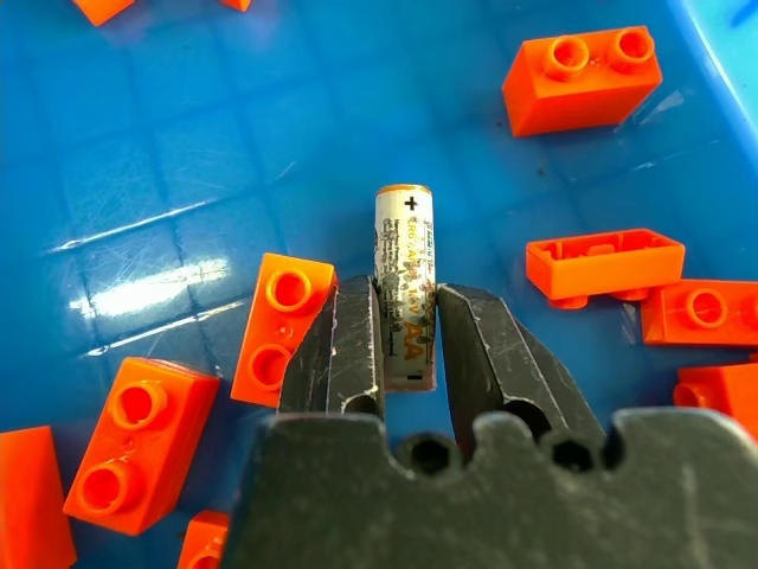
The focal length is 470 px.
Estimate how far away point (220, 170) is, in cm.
13.1
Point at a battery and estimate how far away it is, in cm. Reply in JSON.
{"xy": [404, 225], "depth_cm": 11.0}
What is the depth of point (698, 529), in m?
0.040
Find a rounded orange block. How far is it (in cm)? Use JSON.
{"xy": [293, 287], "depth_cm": 10.9}
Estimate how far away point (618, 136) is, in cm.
13.5
